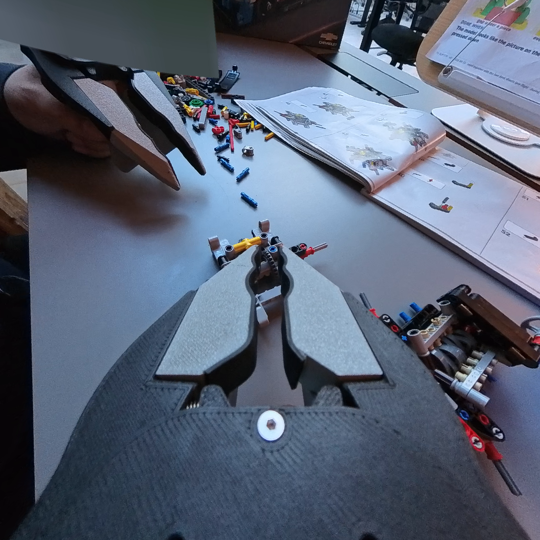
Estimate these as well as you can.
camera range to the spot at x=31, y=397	18.5 cm
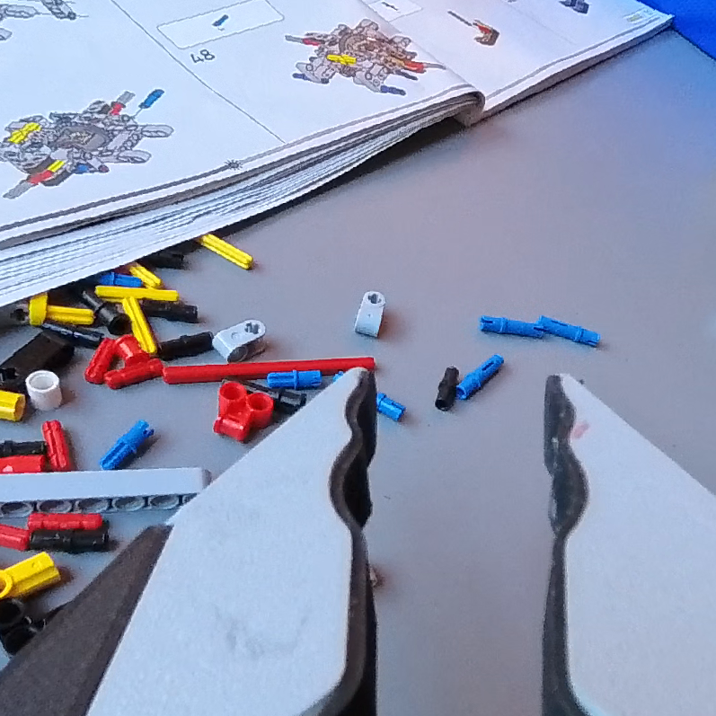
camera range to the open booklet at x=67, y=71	31.0 cm
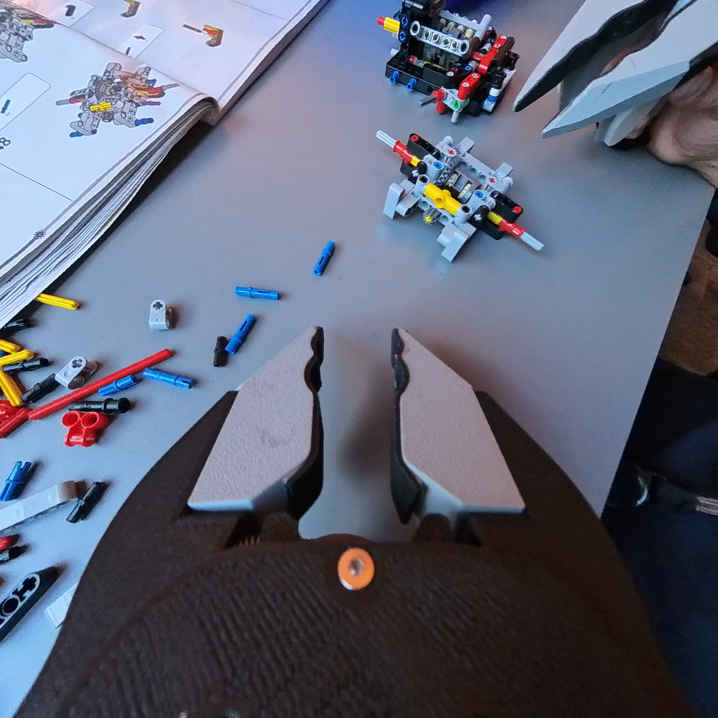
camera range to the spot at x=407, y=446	7.6 cm
